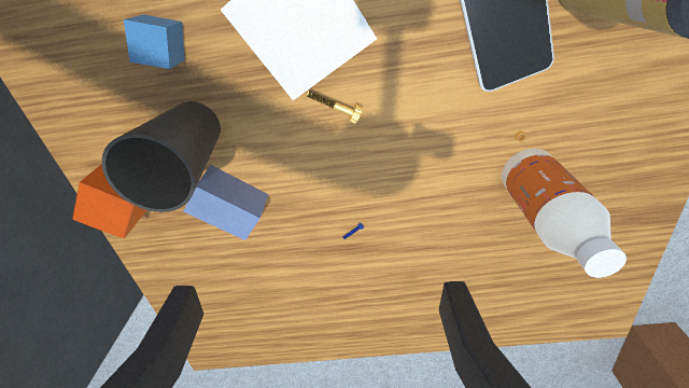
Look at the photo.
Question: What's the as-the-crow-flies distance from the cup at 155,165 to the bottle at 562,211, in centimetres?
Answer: Around 37.1 centimetres.

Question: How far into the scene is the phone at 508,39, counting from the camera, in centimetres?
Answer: Around 32.4 centimetres.

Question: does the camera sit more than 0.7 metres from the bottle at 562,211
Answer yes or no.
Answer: No.

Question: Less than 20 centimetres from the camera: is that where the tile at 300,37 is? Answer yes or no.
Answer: No.

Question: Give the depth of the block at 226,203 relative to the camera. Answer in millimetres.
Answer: Around 378 millimetres.

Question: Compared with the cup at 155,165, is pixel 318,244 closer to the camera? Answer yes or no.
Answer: No.

